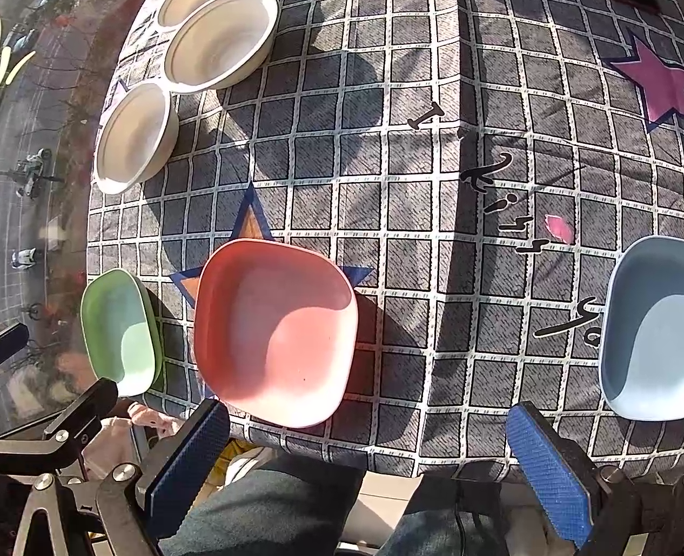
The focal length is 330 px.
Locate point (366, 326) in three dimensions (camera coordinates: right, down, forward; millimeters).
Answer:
(19, 38, 263)

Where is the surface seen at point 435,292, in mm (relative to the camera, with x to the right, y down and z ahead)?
(70, 10, 244)

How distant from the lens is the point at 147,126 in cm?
31.8

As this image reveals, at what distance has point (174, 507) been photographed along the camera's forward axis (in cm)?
6.4

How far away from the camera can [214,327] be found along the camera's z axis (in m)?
0.282

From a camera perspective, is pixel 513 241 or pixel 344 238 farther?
pixel 344 238

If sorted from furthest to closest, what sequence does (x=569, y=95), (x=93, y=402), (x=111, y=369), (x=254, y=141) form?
(x=111, y=369), (x=254, y=141), (x=569, y=95), (x=93, y=402)

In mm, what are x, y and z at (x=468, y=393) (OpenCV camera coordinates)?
(100, 91, 241)

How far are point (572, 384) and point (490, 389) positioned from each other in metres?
0.073

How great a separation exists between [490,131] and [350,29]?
0.171 metres

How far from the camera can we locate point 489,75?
227 millimetres

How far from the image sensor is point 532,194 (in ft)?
0.733

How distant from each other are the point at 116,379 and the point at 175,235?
0.197 metres

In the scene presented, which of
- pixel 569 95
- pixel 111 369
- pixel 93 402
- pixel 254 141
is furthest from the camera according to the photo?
pixel 111 369

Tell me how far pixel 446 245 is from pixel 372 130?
114 mm

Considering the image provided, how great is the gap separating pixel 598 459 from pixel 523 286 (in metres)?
0.178

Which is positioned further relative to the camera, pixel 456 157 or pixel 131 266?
pixel 131 266

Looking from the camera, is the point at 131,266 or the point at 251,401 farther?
the point at 131,266

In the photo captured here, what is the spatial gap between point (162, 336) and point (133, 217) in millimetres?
150

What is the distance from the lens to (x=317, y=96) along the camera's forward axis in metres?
0.274

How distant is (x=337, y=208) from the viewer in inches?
10.65

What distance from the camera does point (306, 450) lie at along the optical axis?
0.891 ft

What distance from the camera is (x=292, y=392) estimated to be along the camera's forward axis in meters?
0.273
